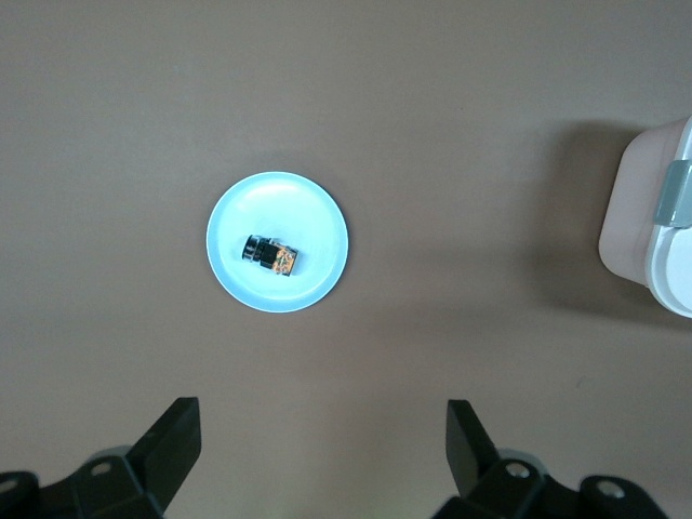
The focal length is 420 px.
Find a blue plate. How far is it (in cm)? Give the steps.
Pixel: (282, 205)
Opposite edges: (207, 242), (347, 242)
Span in the image = 347 - 207 = 140 px
Real span ≈ 18.6 cm
Depth = focal length × real span / span in the image = 420 × 18.6 / 140 = 55.8 cm
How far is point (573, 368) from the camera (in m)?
0.597
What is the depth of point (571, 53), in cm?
53.0
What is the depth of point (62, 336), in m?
0.583
